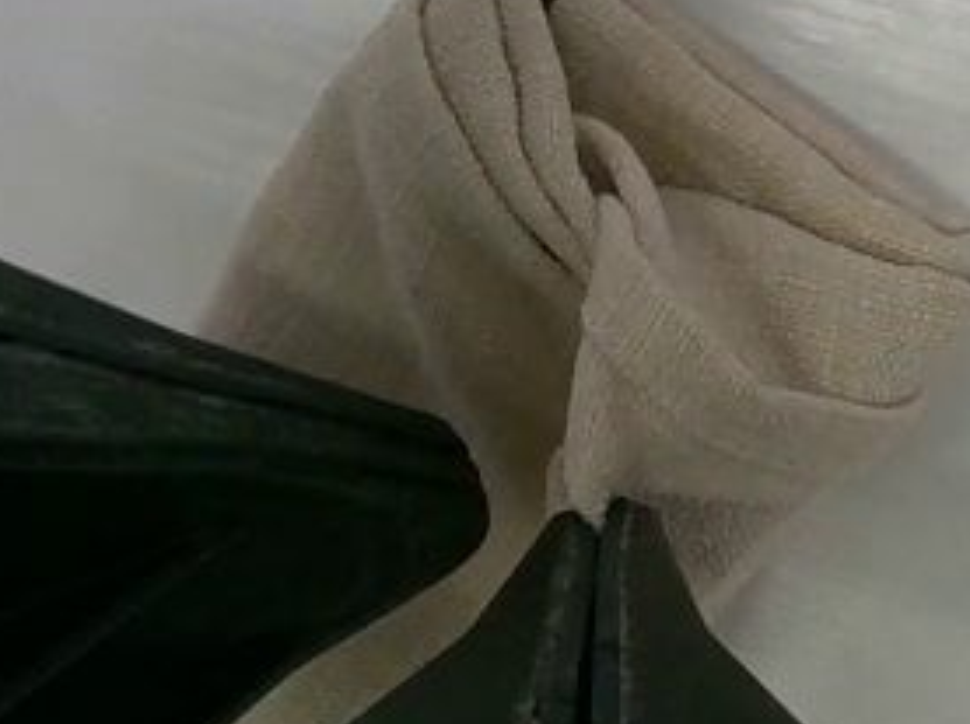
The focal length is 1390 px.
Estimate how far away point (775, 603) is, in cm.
19.4
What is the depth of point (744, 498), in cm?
15.8
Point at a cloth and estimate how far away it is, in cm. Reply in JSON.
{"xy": [558, 229], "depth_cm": 15.5}
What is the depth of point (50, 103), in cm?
21.3
